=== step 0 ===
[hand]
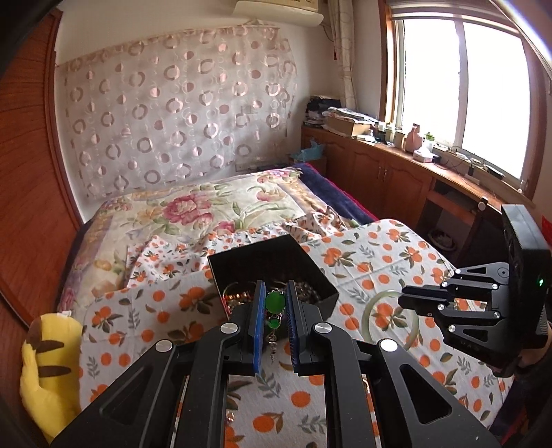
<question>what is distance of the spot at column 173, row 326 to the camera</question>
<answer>I'd say 244 millimeters.</answer>
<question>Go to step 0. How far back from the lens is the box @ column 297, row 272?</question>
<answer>Close to 307 millimeters.</answer>
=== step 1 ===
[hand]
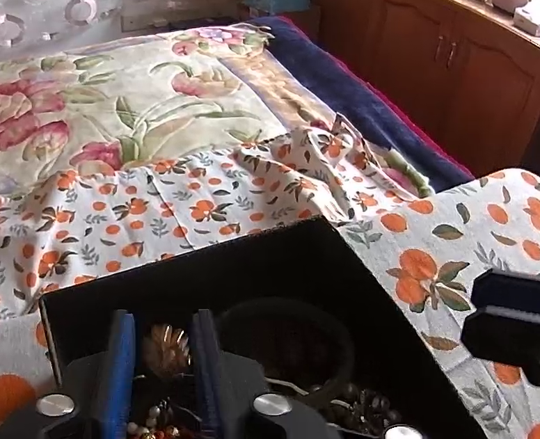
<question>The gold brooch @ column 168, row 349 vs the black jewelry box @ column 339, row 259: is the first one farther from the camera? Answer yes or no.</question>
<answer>No</answer>
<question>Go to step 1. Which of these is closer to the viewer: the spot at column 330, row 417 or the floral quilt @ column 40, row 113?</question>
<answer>The spot at column 330, row 417 is the nearer one.</answer>
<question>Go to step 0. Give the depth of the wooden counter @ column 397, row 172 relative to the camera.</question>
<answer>Roughly 1252 millimeters.</answer>
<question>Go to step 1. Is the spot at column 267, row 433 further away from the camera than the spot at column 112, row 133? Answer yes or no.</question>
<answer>No</answer>
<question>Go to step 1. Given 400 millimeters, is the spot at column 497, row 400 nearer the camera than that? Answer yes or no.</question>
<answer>Yes</answer>
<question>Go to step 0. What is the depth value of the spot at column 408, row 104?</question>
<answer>The spot at column 408, row 104 sits about 1387 millimeters away.</answer>
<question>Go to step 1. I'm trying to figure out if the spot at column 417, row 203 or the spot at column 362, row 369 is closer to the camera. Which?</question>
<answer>The spot at column 362, row 369 sits closer.</answer>
